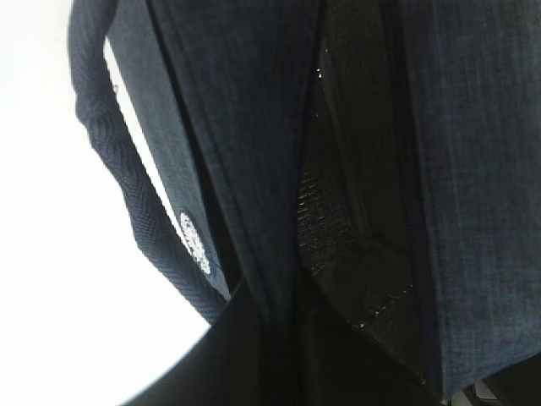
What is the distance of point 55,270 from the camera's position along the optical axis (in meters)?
0.280

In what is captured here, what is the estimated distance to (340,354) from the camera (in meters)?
0.076

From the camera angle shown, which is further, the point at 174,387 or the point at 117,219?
the point at 117,219

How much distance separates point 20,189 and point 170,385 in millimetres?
255

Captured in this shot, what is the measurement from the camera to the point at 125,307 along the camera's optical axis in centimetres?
28.0

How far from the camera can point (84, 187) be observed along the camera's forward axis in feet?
0.890

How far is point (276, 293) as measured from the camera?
101 millimetres

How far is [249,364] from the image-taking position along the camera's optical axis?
0.073m

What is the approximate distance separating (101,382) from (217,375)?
27.1 centimetres

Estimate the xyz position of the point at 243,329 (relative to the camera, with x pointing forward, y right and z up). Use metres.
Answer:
(0.084, -0.006, -0.028)

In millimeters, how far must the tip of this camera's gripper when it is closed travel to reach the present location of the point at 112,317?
203

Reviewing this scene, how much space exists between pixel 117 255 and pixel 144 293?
0.030m

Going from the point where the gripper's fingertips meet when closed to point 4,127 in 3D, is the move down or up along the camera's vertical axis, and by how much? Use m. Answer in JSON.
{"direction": "up", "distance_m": 0.072}

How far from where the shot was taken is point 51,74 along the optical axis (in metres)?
0.254

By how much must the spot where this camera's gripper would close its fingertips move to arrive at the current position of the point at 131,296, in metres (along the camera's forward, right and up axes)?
(0.159, -0.097, -0.038)

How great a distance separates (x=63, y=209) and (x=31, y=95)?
74 millimetres

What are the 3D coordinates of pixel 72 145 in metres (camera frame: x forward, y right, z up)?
(0.265, -0.128, 0.029)

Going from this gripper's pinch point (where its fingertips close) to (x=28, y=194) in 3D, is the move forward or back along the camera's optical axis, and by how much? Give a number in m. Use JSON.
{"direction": "forward", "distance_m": 0.153}

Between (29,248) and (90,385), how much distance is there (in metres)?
0.106

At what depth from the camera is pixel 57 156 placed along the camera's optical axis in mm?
267

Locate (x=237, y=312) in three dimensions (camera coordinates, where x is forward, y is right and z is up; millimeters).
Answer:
(92, -8, -27)

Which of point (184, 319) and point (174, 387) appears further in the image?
point (184, 319)

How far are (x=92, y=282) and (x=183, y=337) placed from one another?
7.2cm

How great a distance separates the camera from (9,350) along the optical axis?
29.6cm

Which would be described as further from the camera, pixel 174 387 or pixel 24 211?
pixel 24 211
